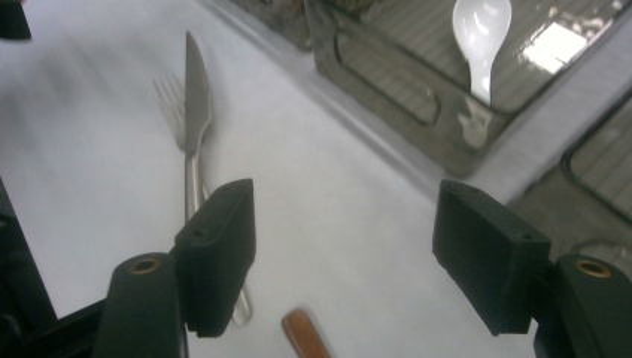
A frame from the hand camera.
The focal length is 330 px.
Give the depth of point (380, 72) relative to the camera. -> 20 cm
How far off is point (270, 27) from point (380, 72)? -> 14 cm
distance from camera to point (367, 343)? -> 18 cm
